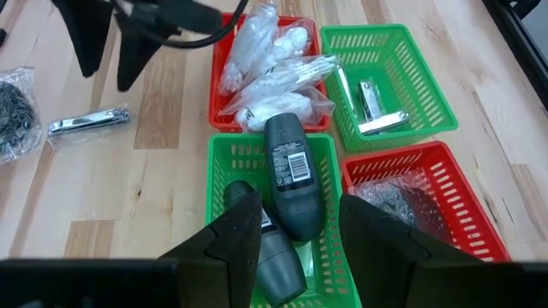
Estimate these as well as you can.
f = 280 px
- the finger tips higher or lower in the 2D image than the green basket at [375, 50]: lower
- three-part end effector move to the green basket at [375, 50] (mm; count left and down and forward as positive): (-123, -59, 292)
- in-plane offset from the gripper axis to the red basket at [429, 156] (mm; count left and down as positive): (-147, 43)
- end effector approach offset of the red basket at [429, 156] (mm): 165
